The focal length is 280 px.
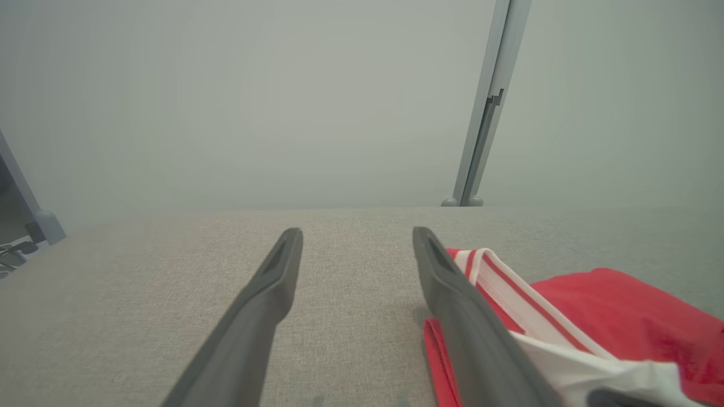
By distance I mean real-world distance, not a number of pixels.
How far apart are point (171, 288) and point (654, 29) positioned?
3.305 feet

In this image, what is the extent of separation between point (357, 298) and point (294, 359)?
0.07 m

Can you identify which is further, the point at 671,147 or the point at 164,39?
the point at 671,147

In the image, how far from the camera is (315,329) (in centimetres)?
20.4

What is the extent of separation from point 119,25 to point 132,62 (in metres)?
0.06

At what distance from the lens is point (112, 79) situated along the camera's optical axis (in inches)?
19.39

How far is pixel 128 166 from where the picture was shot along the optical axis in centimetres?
56.9

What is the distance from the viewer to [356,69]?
553mm

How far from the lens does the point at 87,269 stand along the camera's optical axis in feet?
0.85

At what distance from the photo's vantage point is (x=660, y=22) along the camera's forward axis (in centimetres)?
56.8

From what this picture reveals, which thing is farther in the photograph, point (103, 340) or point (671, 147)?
point (671, 147)

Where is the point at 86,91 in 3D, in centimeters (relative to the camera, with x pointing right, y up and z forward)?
(-52.1, 22.9, 49.2)

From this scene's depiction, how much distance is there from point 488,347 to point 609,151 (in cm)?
91.9

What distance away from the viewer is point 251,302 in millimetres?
71

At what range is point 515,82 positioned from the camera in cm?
61.1

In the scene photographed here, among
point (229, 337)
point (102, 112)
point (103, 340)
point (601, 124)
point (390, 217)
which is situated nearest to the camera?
point (229, 337)

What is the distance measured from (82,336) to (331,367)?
18.6 centimetres

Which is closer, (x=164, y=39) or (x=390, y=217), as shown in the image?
(x=390, y=217)

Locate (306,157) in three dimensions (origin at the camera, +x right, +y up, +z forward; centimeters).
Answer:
(-12.8, 12.6, 62.2)

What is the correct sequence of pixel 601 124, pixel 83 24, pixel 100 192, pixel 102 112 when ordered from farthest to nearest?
1. pixel 601 124
2. pixel 100 192
3. pixel 102 112
4. pixel 83 24

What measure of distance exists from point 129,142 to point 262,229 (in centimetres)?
45.1

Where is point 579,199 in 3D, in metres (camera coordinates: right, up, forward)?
(0.616, 0.040, 0.776)

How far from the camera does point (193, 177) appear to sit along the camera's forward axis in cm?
60.4
